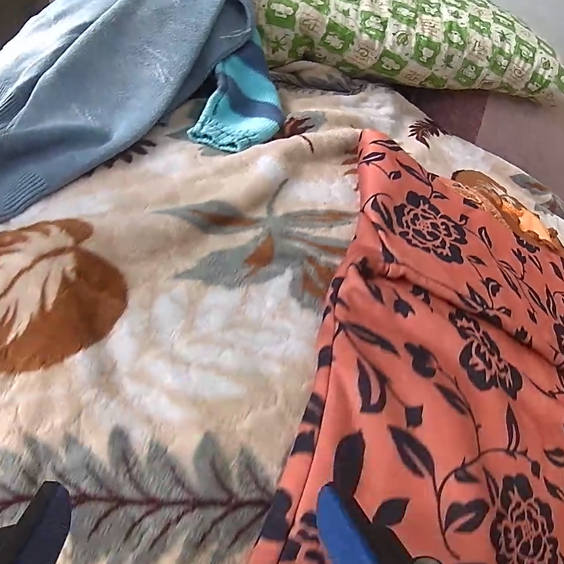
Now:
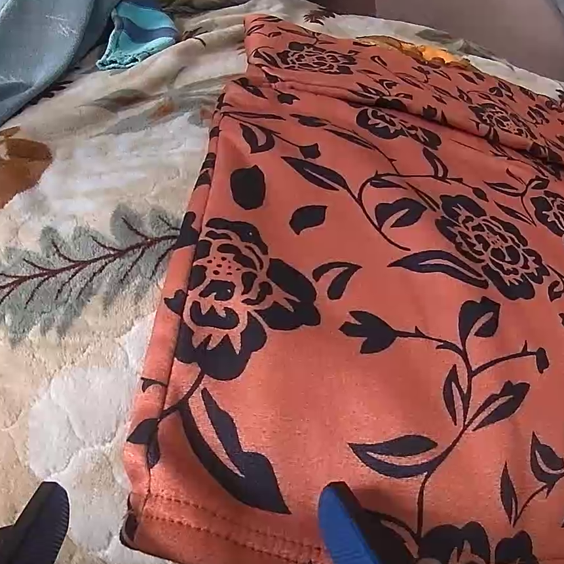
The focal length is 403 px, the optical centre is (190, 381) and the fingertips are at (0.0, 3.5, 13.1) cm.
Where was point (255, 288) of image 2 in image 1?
out of view
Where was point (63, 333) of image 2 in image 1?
out of view
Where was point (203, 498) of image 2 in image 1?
out of view
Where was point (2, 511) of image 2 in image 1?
out of view
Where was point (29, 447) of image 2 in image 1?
out of view
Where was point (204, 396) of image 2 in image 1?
out of view
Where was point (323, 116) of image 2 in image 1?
[432, 348]
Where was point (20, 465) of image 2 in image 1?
out of view
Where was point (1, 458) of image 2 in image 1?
out of view
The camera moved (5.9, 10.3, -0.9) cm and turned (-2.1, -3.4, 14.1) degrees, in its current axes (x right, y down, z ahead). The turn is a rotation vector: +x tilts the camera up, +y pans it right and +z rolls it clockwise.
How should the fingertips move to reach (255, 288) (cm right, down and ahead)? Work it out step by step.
Same point in image 1: out of view, so can't triangulate
Depth ≈ 14.8 cm
Right of the camera = (x - centre x) × depth / focal length = (255 - 190) × 14.8 / 403 = 2.4 cm
Down from the camera = (y - centre y) × depth / focal length = (288 - 381) × 14.8 / 403 = -3.4 cm
From the fingertips = (right, down, depth) - fingertips = (2.4, -3.4, 14.8) - (0.0, 3.5, 13.1) = (2.4, -6.9, 1.7) cm
Between the fingers? no
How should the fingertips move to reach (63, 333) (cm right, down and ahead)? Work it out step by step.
Same point in image 1: out of view, so can't triangulate
Depth ≈ 16.5 cm
Right of the camera ≈ -5.4 cm
Down from the camera ≈ -2.0 cm
From the fingertips = (right, down, depth) - fingertips = (-5.4, -2.0, 16.5) - (0.0, 3.5, 13.1) = (-5.4, -5.5, 3.4) cm
Between the fingers? no
